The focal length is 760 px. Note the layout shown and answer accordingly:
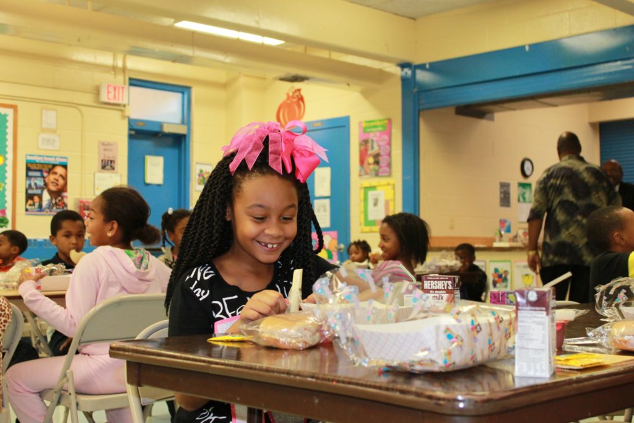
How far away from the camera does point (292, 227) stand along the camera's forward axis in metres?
1.69

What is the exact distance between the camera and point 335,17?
19.6 ft

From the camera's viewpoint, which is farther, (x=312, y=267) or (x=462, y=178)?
(x=462, y=178)

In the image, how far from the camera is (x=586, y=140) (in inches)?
370

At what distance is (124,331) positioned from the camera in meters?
2.43

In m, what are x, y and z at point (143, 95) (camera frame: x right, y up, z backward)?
(-1.69, 1.13, -7.39)

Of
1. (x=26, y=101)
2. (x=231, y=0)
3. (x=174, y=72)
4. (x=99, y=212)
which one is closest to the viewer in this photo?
(x=99, y=212)

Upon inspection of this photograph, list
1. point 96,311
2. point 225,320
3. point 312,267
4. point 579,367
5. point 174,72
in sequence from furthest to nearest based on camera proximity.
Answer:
point 174,72, point 96,311, point 312,267, point 225,320, point 579,367

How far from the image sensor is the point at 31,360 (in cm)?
254

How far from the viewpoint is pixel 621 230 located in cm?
336

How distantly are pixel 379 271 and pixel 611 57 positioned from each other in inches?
141

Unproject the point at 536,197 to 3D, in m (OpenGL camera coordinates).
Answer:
(1.43, 0.09, -4.96)

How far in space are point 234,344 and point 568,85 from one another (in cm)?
491

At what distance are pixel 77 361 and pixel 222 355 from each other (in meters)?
1.56

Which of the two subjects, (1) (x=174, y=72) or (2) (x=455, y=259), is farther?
(1) (x=174, y=72)

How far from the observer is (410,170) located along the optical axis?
6520 mm

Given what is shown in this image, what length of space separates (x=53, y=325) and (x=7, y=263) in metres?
2.56

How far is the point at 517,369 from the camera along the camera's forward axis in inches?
36.0

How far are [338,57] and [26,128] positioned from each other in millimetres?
2835

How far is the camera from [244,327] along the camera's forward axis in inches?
48.9

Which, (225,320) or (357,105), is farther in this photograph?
(357,105)

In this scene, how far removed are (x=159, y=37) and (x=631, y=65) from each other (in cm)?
334

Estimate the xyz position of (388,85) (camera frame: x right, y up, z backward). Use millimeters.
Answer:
(641, 1127, -6805)
